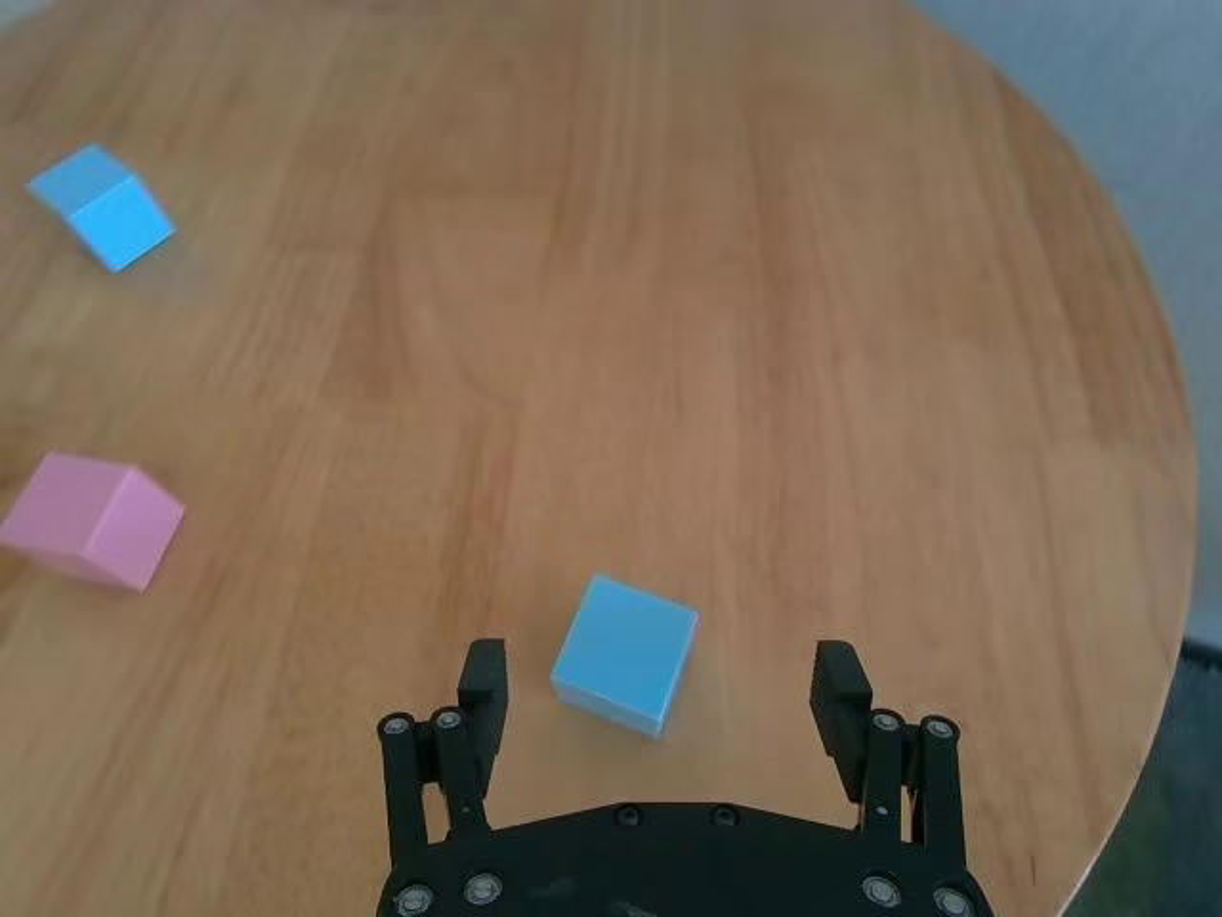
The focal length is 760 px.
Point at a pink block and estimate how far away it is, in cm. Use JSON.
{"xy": [96, 520], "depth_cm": 21.8}
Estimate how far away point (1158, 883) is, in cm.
81.2
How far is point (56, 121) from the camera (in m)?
0.357
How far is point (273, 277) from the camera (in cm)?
30.4
